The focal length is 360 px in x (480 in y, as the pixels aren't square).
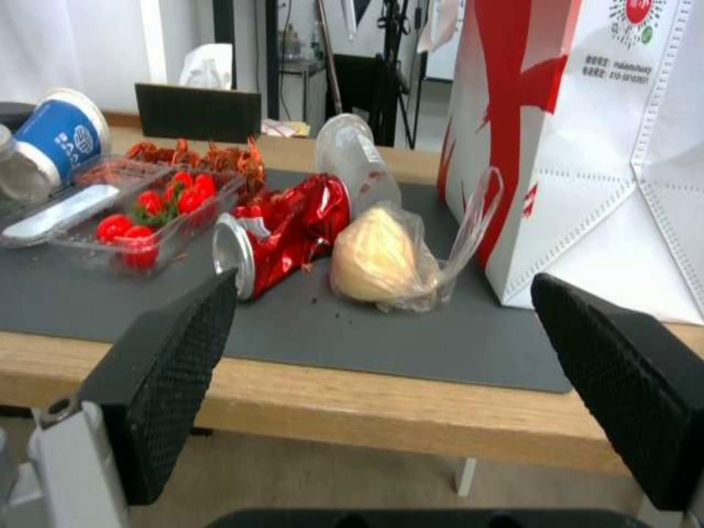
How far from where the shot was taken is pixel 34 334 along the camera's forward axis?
26.2 centimetres

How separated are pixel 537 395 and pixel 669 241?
0.571 ft

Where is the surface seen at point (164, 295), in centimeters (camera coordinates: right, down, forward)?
(-16.6, 1.9, 30.9)

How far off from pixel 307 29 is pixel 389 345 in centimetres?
266.1

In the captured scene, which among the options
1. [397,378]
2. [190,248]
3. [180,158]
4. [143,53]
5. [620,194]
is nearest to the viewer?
[397,378]

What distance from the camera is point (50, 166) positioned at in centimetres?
42.9

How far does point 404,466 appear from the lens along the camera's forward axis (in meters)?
1.157

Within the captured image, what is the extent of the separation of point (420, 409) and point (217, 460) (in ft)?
3.573

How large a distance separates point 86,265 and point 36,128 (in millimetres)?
225

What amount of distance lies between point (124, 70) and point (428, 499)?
1170 mm

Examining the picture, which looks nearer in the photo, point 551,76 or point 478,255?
point 551,76

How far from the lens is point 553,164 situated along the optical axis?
0.923ft

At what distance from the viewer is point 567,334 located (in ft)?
0.346

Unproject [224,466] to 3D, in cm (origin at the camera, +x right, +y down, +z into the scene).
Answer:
(-40.7, 47.0, 110.8)

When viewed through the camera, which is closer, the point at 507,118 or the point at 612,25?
the point at 612,25

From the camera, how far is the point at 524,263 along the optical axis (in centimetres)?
30.8

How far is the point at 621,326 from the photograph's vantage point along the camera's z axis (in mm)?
88

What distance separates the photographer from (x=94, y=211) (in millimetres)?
390

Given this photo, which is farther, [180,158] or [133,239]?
[180,158]

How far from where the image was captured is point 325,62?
2.552m

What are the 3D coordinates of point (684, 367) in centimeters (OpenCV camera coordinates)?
(7.2, 1.6, 7.7)

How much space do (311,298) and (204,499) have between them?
95.4 centimetres

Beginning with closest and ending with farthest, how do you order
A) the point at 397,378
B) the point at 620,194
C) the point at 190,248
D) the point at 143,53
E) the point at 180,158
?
1. the point at 397,378
2. the point at 620,194
3. the point at 190,248
4. the point at 180,158
5. the point at 143,53
